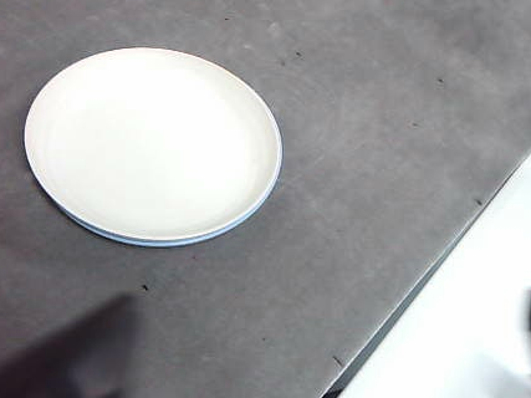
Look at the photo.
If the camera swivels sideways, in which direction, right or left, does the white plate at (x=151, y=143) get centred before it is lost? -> Left.
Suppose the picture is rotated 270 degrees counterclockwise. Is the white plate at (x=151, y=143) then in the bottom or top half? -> Top.
